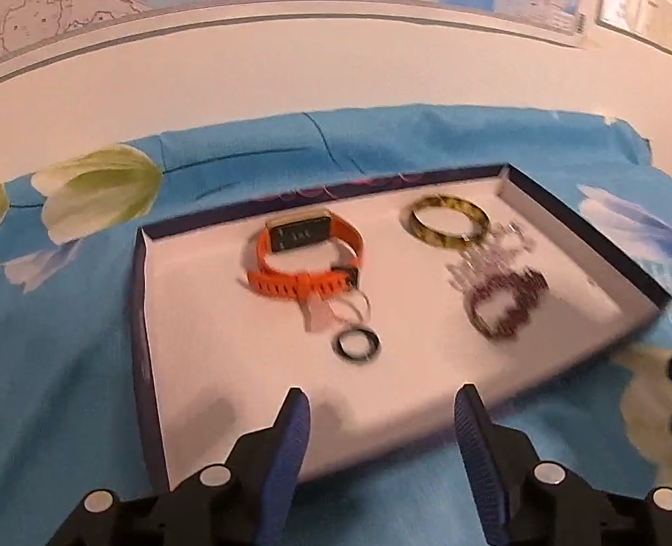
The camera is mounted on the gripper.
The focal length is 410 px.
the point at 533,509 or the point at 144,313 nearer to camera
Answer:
The point at 533,509
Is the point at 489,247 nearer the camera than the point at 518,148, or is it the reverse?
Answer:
The point at 489,247
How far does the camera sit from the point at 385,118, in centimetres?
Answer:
About 37.7 centimeters
